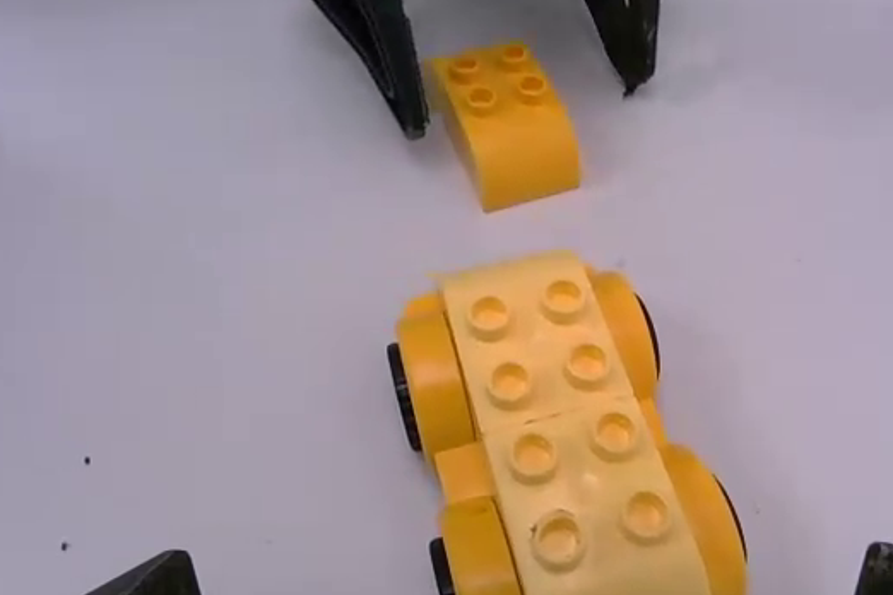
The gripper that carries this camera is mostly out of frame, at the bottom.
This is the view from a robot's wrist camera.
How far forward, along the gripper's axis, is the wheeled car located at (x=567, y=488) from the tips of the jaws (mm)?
29 millimetres.
